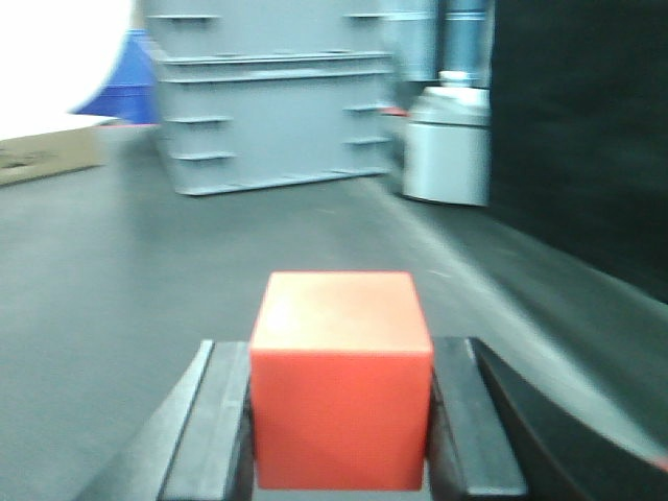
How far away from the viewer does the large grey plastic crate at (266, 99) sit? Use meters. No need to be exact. About 0.90 meters
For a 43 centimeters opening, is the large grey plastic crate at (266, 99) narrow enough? Yes
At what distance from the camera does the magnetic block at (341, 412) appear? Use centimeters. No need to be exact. About 9 centimeters
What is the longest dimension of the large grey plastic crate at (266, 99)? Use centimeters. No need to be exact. About 40 centimeters
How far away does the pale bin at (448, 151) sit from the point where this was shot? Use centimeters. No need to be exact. About 86 centimeters
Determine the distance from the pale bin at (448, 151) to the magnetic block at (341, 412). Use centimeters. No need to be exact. About 81 centimeters
